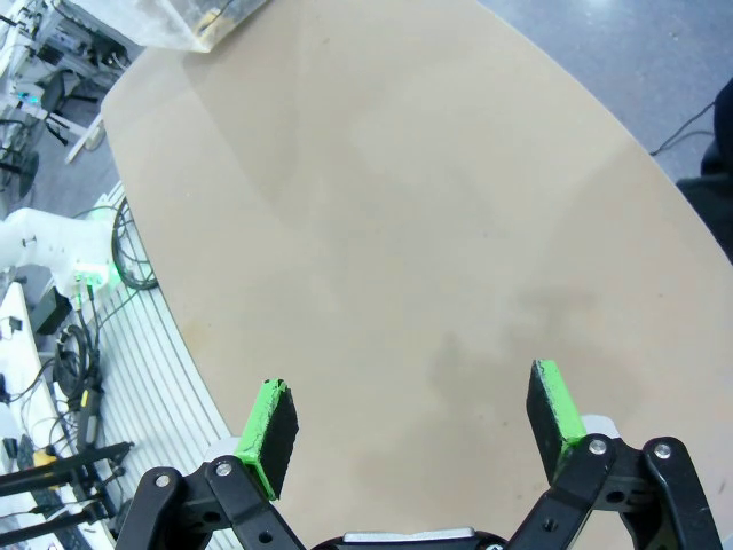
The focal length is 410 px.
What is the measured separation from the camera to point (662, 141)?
1125 mm

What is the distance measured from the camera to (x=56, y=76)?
2049mm

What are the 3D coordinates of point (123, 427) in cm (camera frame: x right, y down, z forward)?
(-52.0, 30.9, 73.8)

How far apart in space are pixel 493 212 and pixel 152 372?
0.671 metres

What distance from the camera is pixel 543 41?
130.4 centimetres

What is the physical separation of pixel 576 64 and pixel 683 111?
44.5 centimetres

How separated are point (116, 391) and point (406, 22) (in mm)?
871

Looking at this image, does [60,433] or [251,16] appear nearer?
[251,16]

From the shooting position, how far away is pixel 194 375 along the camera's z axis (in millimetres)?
680

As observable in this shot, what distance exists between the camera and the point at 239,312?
0.504 m

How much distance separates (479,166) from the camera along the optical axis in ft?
1.404

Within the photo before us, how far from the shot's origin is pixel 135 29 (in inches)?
19.72

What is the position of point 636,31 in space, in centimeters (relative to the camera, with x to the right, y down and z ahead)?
(106.7, -99.6, 117.4)

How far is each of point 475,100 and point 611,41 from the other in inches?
52.60

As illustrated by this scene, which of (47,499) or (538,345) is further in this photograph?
(47,499)

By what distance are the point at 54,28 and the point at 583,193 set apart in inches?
99.08

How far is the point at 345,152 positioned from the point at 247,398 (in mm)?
323

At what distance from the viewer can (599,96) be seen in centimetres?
121.8

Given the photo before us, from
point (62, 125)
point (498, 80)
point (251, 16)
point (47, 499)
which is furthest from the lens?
point (62, 125)

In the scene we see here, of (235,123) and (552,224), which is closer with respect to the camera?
(552,224)

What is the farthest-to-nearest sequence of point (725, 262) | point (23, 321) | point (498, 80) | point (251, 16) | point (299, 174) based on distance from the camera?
point (23, 321)
point (251, 16)
point (299, 174)
point (498, 80)
point (725, 262)

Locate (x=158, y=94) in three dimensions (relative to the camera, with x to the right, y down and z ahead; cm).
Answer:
(-37.3, -33.5, 62.2)

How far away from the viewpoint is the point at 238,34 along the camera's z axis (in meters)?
0.575
